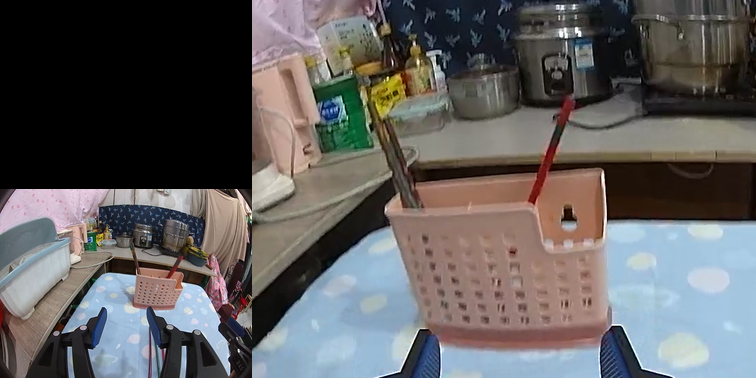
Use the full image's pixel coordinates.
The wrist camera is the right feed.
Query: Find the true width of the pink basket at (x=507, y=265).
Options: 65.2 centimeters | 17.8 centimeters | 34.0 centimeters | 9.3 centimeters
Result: 17.8 centimeters
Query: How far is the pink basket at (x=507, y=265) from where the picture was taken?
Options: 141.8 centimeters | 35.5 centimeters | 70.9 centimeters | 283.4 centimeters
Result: 35.5 centimeters
